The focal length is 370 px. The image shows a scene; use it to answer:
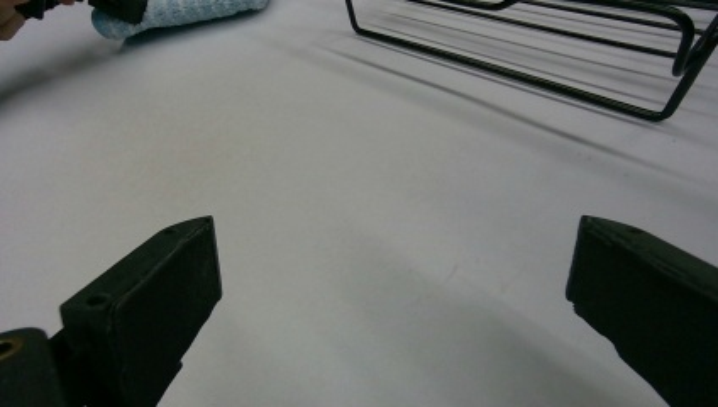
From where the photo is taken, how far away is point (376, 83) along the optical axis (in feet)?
0.747

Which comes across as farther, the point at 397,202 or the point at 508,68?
the point at 508,68

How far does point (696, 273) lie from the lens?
6.3cm

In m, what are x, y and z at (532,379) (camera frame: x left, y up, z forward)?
(-0.055, -0.056, 0.116)

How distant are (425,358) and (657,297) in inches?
2.99

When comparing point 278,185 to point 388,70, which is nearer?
point 278,185

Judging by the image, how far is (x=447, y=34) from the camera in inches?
9.64

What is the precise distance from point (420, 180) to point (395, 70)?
94mm

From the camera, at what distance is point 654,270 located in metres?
0.067

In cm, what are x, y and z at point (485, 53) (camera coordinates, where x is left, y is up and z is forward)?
(-7.7, 9.1, 22.4)

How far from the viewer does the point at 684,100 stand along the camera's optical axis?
170 millimetres

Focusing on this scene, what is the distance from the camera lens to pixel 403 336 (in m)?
0.132

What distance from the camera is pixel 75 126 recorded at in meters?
0.276

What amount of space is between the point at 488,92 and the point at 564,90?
37 mm

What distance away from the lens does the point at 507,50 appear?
22.1 centimetres

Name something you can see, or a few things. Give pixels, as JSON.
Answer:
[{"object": "towel", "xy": [178, 11]}]

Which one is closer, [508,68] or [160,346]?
[160,346]

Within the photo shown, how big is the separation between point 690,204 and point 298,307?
0.156 metres
